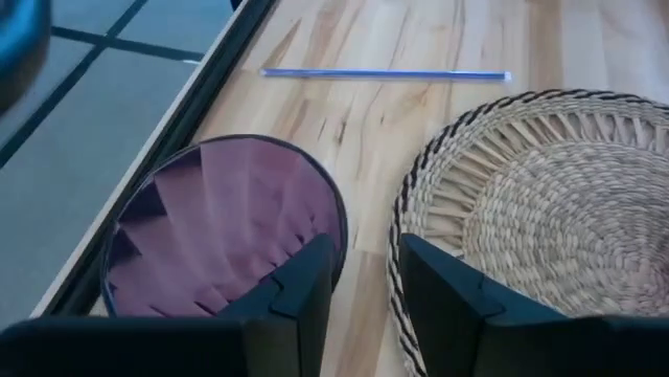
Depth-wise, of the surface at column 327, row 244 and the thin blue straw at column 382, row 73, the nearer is the surface at column 327, row 244.
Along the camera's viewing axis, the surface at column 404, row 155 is 331 mm out.
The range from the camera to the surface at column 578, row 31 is 402 mm.
